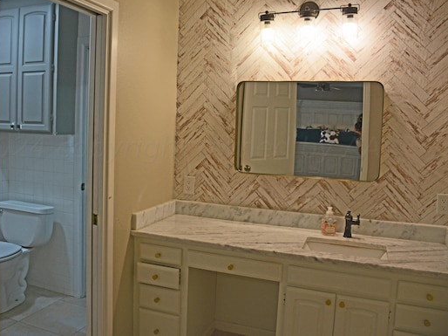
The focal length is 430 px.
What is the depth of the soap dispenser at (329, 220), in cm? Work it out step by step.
Edges: (329, 206), (328, 235)
True size ≈ 17.6 cm
Size in the image = √((329 − 328)² + (235 − 206)²) = 29 px
Depth = focal length × true size ÷ size in the image = 430 × 17.6 ÷ 29 = 261.0 cm
